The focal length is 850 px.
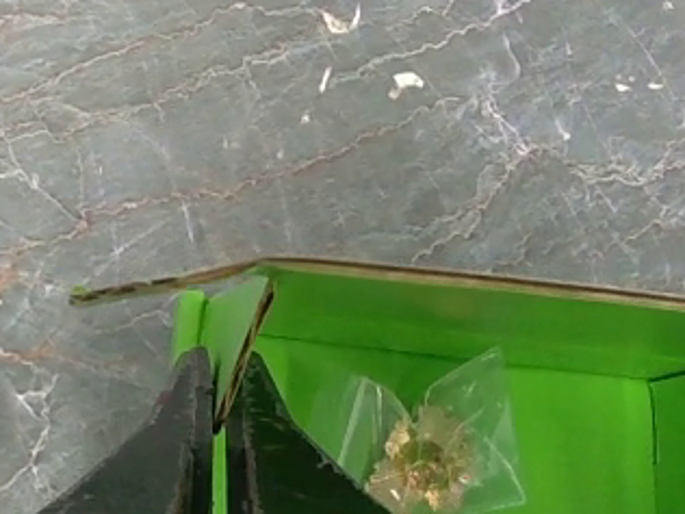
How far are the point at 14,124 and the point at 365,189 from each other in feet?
0.30

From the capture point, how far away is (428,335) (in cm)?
19.3

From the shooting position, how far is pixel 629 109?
25.3cm

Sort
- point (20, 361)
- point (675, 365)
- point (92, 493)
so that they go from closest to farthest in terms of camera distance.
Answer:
point (92, 493) → point (20, 361) → point (675, 365)

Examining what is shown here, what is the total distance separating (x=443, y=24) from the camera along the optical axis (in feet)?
0.80

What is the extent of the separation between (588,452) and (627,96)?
10.4 cm

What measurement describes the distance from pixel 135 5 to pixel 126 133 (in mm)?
37

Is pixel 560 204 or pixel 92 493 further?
pixel 560 204

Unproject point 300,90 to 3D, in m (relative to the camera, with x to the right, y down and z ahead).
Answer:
(-0.012, -0.044, 0.227)

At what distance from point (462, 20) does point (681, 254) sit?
8.8 centimetres

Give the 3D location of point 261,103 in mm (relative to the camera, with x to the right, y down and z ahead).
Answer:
(-22, -40, 223)

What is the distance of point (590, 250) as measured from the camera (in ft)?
0.78

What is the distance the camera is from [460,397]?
20.2cm

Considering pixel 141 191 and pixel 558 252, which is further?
pixel 558 252

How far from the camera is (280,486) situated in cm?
8.9

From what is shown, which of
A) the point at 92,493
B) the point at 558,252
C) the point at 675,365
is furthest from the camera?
the point at 558,252

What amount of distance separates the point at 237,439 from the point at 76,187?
0.12 m

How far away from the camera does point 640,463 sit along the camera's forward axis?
0.21m

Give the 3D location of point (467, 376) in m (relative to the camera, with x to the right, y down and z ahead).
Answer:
(0.029, 0.028, 0.203)

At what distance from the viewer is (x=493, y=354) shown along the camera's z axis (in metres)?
0.20

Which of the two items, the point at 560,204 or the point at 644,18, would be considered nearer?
the point at 560,204

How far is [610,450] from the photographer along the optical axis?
0.21 meters

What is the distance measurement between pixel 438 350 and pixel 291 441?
0.10 metres
